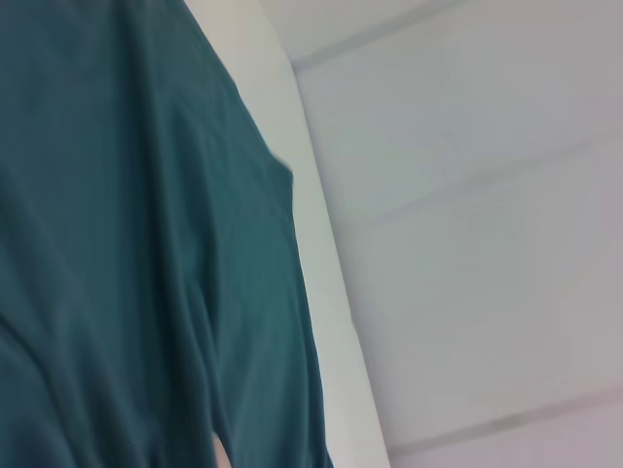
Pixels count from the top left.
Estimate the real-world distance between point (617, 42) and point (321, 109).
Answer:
Somewhere around 0.537 metres.
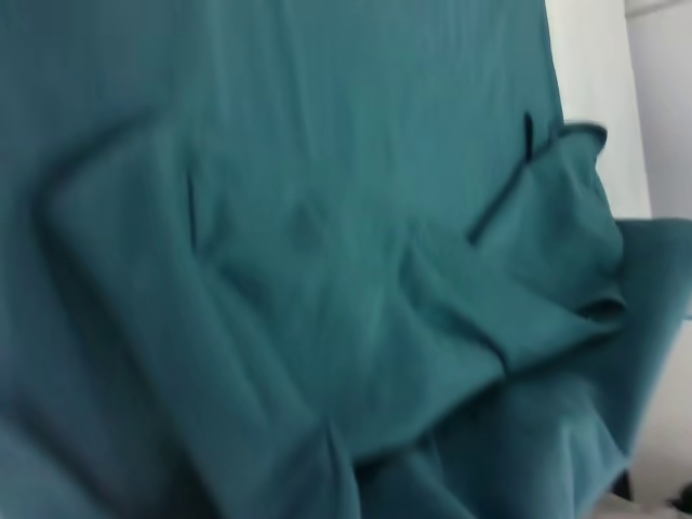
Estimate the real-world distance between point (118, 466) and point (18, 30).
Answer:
Somewhere around 0.133 metres.
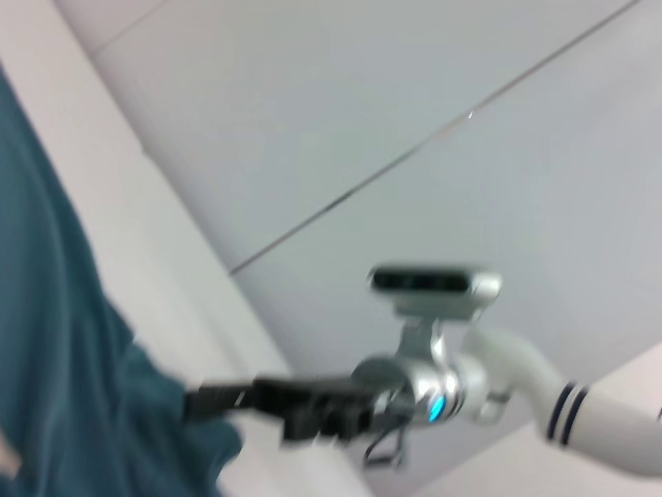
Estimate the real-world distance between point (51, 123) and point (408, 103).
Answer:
Somewhere around 0.446 metres.
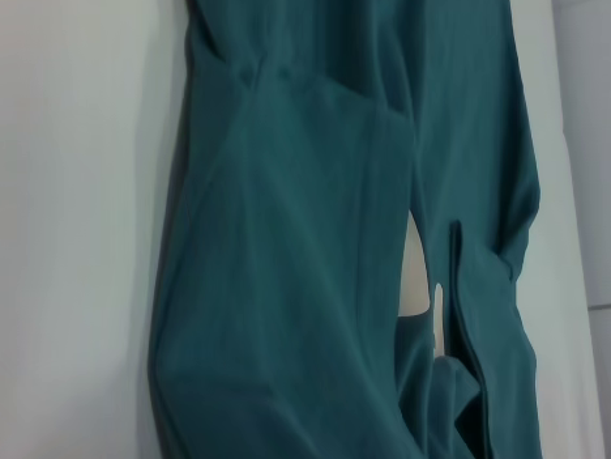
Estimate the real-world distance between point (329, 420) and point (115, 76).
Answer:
Somewhere around 0.116 metres.
